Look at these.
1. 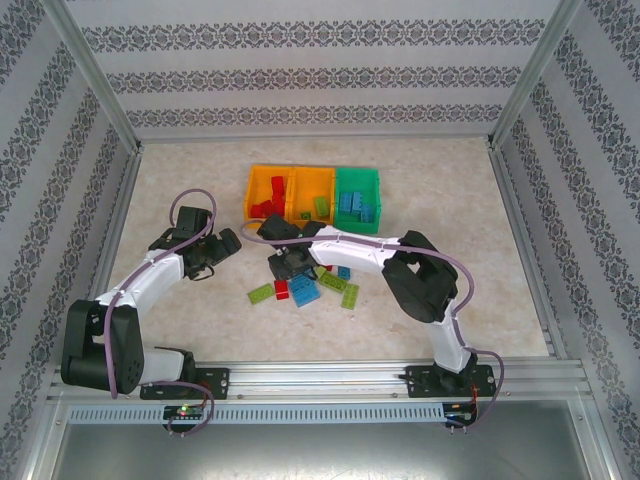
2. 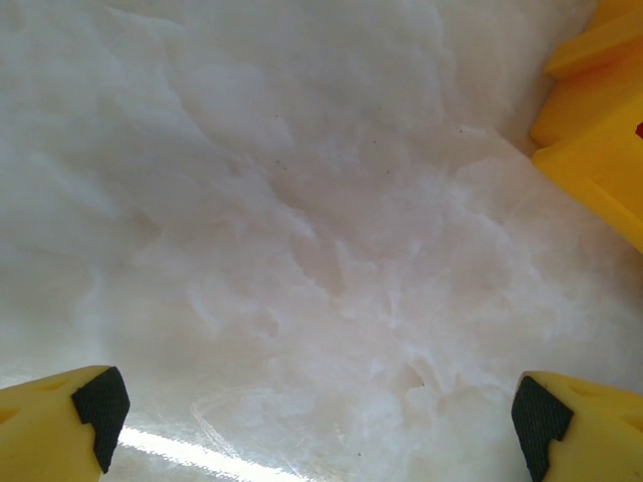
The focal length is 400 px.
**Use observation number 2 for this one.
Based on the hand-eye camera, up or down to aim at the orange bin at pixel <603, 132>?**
Up.

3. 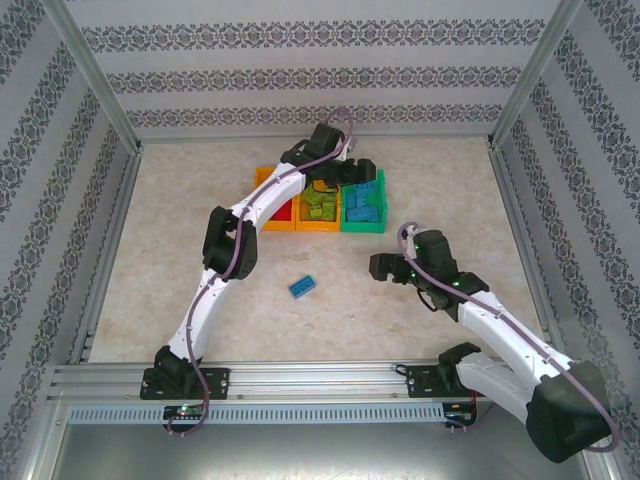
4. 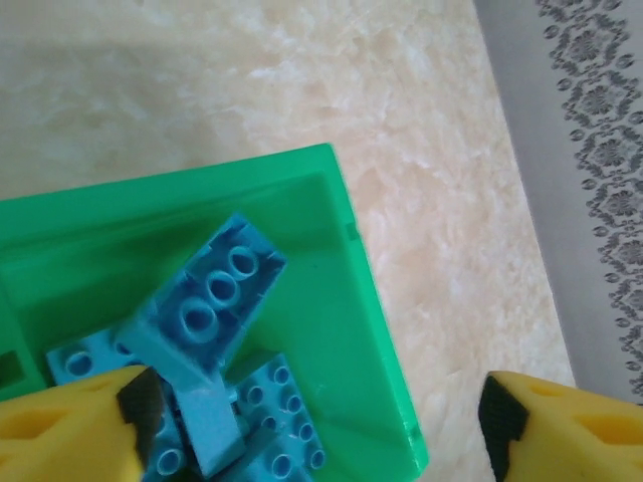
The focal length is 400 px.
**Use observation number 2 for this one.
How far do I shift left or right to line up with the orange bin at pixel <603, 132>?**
9.6 centimetres right.

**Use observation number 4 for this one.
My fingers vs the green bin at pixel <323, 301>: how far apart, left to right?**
0.2 centimetres right.

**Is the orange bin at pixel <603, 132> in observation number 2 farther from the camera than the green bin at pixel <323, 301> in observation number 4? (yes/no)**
No.

